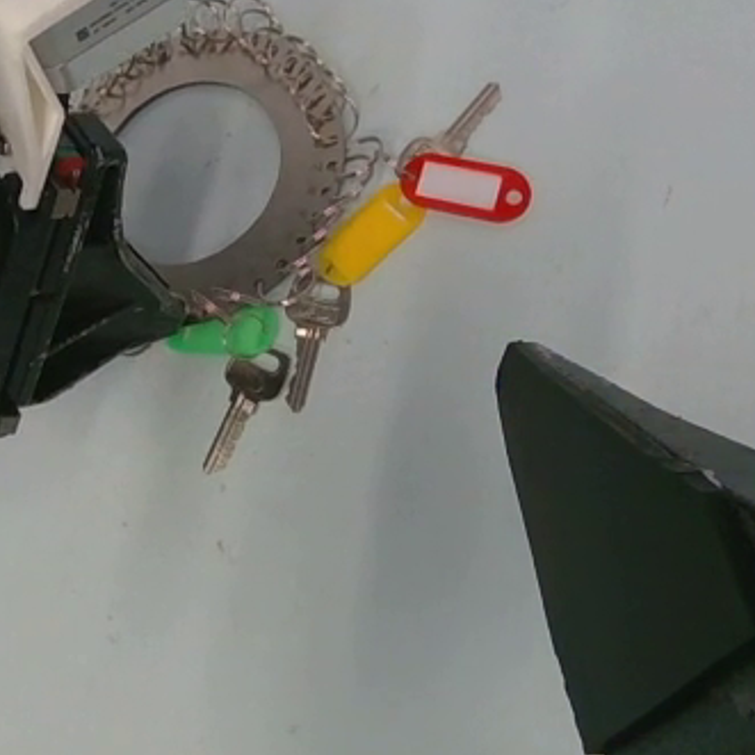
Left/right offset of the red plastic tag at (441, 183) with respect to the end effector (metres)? 0.072 metres right
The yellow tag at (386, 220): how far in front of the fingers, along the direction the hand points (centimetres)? 14.3 centimetres
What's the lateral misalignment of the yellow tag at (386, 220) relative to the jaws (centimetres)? 5.2 centimetres right
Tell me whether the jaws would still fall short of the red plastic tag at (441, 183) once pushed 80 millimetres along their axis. Yes
